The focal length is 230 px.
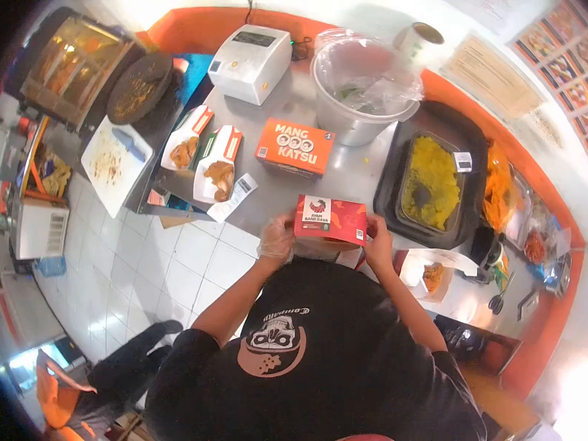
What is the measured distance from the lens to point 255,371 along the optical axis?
0.19 metres

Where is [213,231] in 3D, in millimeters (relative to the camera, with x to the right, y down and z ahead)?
(-559, 78, 1494)

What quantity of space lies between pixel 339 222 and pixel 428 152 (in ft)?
1.25

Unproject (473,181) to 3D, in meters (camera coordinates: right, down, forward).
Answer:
(0.580, -0.129, 0.553)

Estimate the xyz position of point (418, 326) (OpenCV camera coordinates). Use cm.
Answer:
(25.5, 22.2, 37.9)

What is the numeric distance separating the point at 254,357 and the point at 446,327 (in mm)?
1539

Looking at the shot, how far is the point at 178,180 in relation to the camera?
64.3 centimetres

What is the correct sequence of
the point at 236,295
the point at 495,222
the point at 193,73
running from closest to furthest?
the point at 236,295
the point at 495,222
the point at 193,73

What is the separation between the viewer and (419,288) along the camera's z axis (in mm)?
580

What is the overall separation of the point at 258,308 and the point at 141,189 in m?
0.59

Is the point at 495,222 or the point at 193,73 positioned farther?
the point at 193,73

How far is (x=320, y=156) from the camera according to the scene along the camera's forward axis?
0.52 meters

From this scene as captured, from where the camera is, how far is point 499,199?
0.54m

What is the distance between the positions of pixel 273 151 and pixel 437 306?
2.316 ft

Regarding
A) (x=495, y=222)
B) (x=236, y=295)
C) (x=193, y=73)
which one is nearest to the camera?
(x=236, y=295)

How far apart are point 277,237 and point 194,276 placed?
131.6cm

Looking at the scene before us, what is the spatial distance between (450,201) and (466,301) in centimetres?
39.3

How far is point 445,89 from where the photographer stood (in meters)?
0.51

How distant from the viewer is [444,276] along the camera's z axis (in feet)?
1.89

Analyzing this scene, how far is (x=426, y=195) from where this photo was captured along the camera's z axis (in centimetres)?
60.2

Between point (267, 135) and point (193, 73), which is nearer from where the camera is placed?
point (267, 135)

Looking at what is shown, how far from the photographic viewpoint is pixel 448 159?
0.57 m
